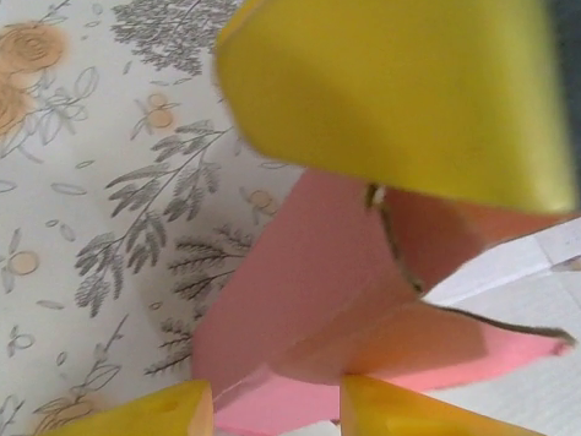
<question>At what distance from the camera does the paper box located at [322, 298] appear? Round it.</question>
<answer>The depth is 8 centimeters.</answer>
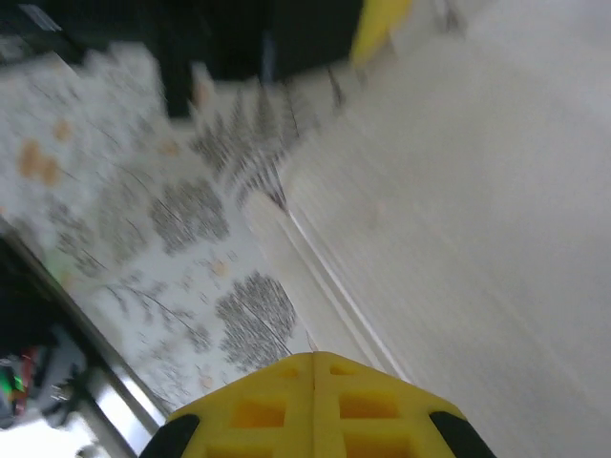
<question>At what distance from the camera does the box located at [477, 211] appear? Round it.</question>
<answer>The depth is 17 centimeters.</answer>
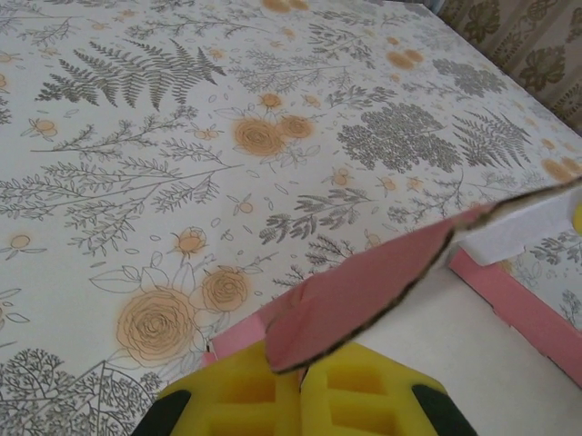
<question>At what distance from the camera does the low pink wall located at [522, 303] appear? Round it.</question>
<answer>The depth is 24 centimeters.</answer>
